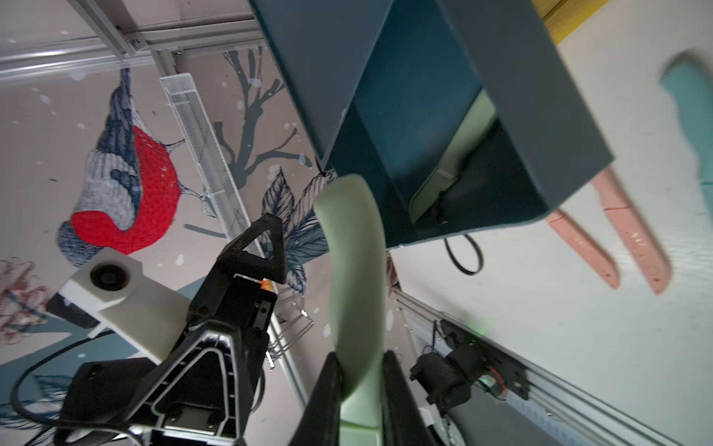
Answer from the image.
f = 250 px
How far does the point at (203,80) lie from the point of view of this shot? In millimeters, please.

About 575mm from the camera.

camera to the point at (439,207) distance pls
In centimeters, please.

Roughly 21.6cm.

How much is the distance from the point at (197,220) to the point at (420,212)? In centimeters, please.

55.6cm

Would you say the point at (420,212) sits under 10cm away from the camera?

no

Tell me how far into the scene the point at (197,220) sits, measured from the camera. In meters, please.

I'd estimate 0.590m.

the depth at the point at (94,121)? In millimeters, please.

509mm or so.

